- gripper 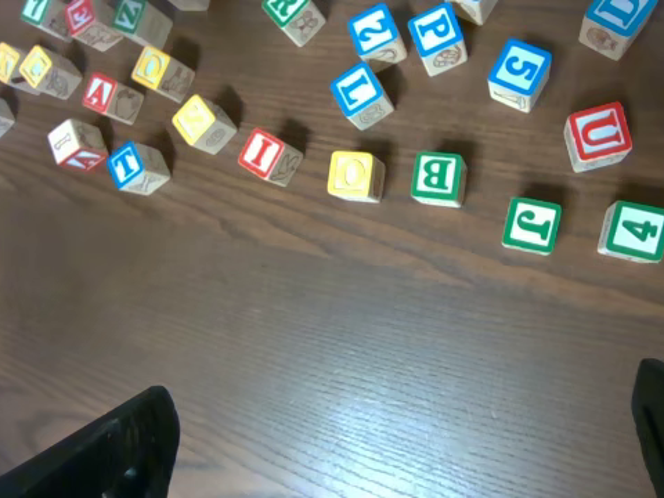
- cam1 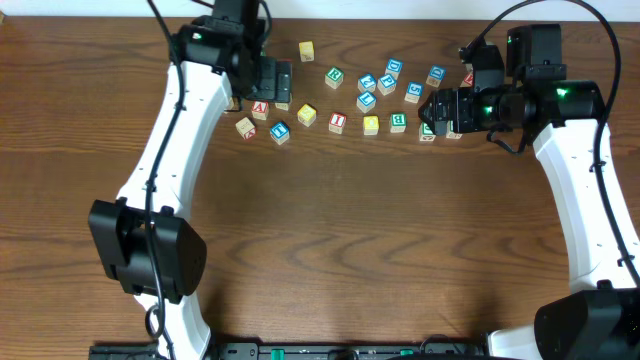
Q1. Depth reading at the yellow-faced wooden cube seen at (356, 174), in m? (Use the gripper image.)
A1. 0.30

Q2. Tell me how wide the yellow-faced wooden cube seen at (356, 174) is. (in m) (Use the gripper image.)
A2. 0.04

